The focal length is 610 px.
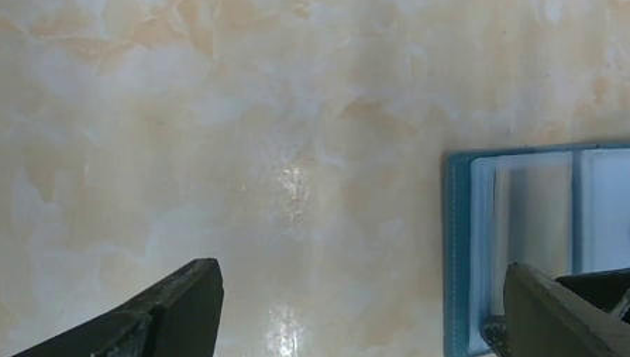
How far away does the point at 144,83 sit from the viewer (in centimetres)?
23.0

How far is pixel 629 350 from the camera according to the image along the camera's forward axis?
86 millimetres

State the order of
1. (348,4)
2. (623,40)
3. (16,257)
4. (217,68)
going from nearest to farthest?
(16,257)
(217,68)
(348,4)
(623,40)

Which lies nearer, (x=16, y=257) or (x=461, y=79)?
(x=16, y=257)

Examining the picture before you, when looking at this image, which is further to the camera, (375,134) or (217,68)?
(375,134)

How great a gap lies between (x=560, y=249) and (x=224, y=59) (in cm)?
19.6

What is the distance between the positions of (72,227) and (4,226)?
0.83 inches

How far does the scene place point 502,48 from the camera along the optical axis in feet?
0.988

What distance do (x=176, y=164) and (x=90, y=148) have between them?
0.031 metres

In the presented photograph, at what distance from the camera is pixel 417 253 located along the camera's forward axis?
0.285 m

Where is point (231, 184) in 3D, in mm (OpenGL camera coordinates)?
(-32, -2, -245)

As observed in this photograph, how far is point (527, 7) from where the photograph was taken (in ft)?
1.008

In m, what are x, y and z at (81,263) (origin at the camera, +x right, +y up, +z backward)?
(-0.083, -0.030, -0.223)

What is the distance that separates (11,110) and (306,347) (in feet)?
0.479

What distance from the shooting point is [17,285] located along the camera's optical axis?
0.705 feet

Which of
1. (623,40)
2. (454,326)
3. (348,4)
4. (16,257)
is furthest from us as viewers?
(623,40)

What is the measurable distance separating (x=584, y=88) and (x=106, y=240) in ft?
0.841

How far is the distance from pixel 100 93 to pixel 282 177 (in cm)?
7.6

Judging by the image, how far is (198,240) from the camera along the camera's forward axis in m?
0.241

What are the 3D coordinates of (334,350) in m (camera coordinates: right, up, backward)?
(0.009, -0.076, -0.268)

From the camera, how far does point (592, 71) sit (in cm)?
33.0

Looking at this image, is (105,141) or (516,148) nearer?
(105,141)

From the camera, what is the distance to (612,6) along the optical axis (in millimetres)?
334
